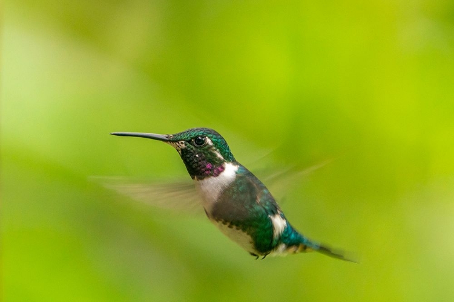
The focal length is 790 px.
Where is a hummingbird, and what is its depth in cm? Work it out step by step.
Position in the image: (235, 197)
Edge pixels: (110, 133), (352, 260)
Size in pixels = √((352 - 110)² + (260 - 133)²) = 273 px
Real size ≈ 7.5 cm
Depth = focal length × real size / size in pixels = 790 × 7.5 / 273 = 21.7 cm
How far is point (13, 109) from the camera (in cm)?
29.0
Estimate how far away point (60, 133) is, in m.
0.292
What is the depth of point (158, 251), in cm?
30.4
